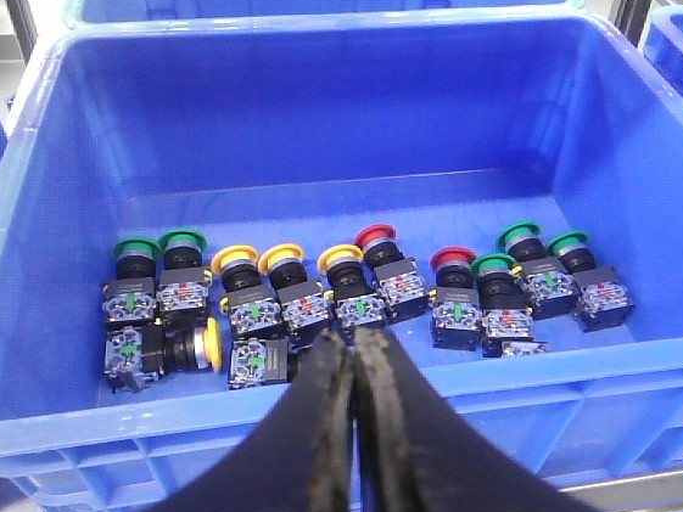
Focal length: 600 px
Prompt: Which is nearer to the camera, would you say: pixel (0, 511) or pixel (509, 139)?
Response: pixel (0, 511)

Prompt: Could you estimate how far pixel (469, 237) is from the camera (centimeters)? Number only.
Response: 52.7

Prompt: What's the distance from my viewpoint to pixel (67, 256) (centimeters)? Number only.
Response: 38.4

